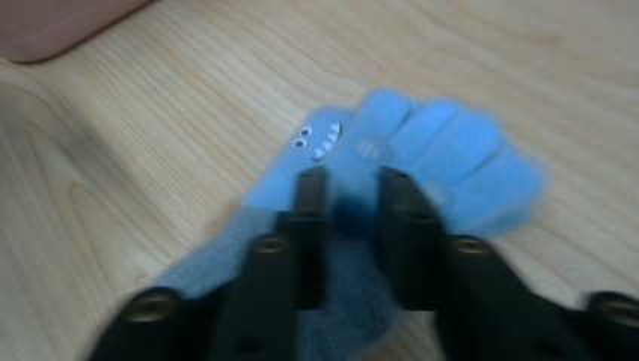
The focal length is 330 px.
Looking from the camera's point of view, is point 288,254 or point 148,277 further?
point 148,277

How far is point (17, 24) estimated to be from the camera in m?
0.164

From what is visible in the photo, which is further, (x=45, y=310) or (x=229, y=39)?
(x=229, y=39)

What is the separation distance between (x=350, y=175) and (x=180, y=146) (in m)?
0.095

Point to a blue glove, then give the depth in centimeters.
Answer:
(421, 151), 10.7 centimeters

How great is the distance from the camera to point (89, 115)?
0.167m

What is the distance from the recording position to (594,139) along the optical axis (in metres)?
0.145

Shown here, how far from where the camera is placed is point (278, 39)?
183 mm

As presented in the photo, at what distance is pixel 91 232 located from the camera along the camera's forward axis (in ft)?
0.456

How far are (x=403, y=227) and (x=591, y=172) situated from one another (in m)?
0.117

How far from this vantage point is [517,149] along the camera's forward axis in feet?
0.474

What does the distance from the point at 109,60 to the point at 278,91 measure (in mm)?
101

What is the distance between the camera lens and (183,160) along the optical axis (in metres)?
0.152

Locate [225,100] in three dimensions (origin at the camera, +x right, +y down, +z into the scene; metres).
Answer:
(-0.048, -0.041, 0.166)

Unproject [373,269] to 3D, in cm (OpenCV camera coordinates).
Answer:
(1.5, 2.5, 9.0)

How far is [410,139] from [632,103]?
12.4 centimetres

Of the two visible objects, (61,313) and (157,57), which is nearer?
(61,313)

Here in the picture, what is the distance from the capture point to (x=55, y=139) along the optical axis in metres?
0.162
